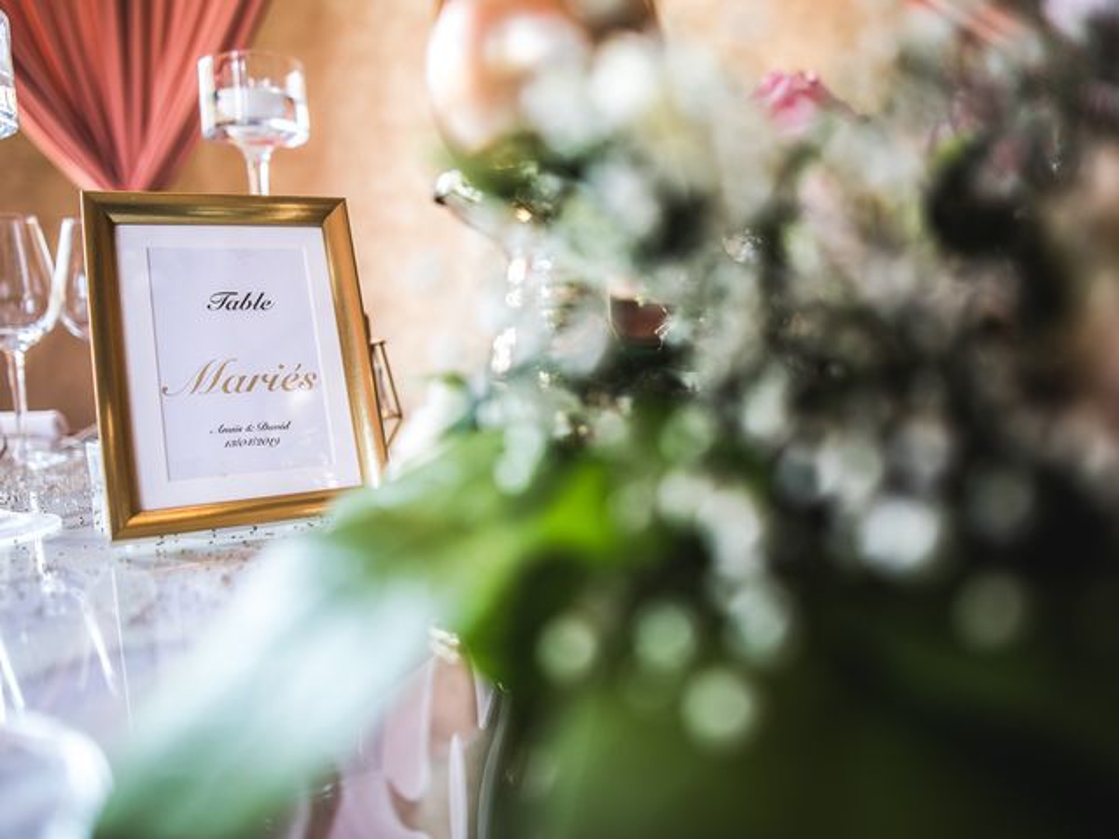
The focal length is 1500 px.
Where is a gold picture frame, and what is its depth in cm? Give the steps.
Pixel: (121, 374)
Edges: (208, 196), (222, 525)
Span in pixels = √((222 − 208)² + (525 − 196)²) = 329 px
Physical span ≈ 23.0 cm
Depth = focal length × physical span / span in pixels = 1500 × 23.0 / 329 = 104.9 cm
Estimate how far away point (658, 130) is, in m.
0.69
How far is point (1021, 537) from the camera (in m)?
0.65
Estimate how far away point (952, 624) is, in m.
0.65
